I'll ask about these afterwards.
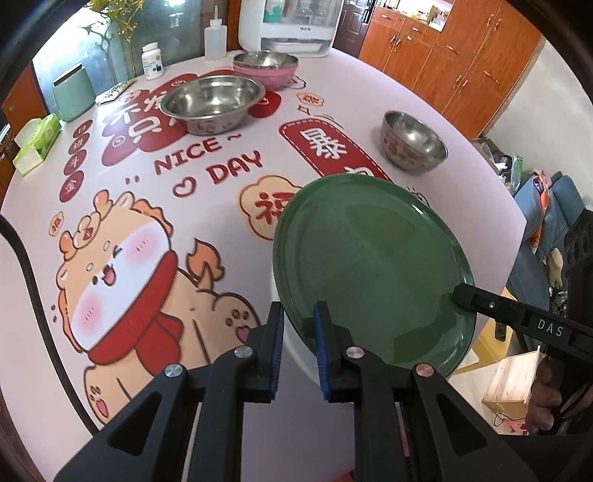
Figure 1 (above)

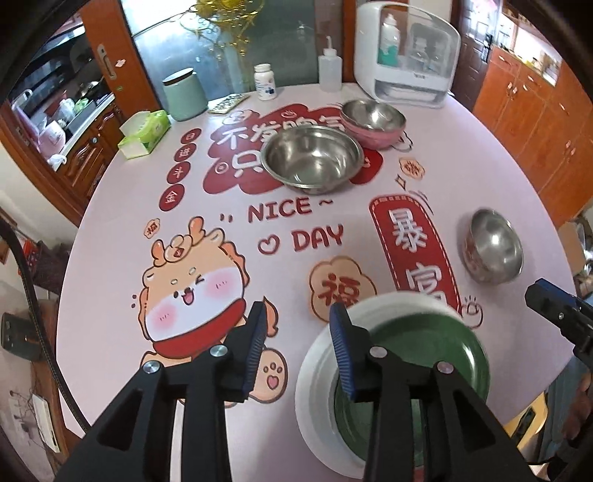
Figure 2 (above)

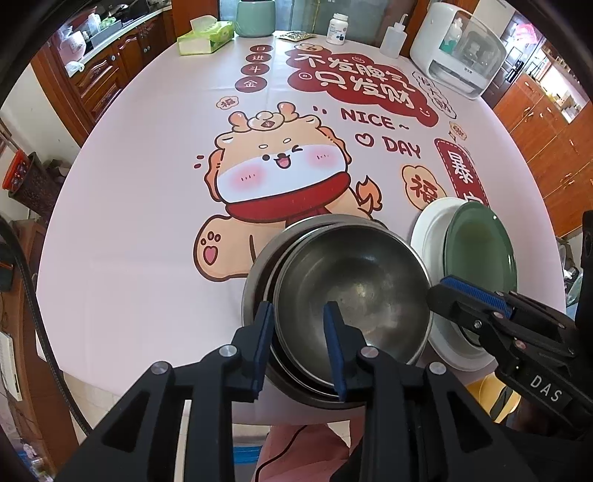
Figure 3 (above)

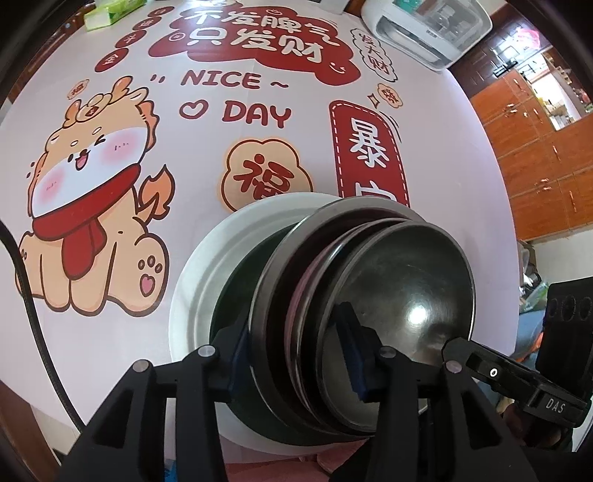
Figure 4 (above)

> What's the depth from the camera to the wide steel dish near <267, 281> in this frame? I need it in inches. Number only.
4
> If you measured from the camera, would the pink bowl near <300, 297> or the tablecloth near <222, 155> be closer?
pink bowl
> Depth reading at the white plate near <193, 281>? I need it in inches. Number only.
6
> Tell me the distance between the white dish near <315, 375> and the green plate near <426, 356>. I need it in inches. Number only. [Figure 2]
5
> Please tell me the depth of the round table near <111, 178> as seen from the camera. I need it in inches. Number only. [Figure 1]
9
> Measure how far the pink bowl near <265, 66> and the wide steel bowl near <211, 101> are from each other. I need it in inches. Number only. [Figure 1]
4
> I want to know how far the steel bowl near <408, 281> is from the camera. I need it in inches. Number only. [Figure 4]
5
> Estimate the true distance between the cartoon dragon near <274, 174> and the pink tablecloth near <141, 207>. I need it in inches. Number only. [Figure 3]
6
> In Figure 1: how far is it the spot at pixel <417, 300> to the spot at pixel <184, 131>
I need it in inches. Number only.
14
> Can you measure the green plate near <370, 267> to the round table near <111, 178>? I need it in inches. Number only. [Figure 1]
13
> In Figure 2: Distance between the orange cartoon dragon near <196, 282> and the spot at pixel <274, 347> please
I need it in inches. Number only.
5
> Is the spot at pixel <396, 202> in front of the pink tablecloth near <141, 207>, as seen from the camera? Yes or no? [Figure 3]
no
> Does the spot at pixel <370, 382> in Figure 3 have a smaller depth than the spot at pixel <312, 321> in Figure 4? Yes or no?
yes
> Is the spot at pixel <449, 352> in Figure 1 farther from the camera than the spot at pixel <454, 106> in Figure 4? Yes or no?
no
